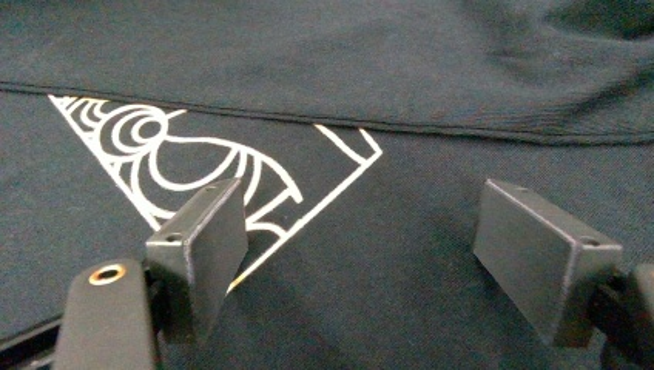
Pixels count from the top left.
- depth from camera for the spot at (286, 347)
- roughly 8.9 cm
- I'd like to know the distance between the spot at (324, 235) and the spot at (586, 319).
- roughly 6.5 cm
- The spot at (645, 96) vs the spot at (586, 319): how much deeper into the scene is the first?
- roughly 5.7 cm
- How far is the spot at (391, 344) from where the picture was taken?
- roughly 8.9 cm
- Give the depth of the spot at (324, 235) relative to the camera.
- roughly 10.4 cm
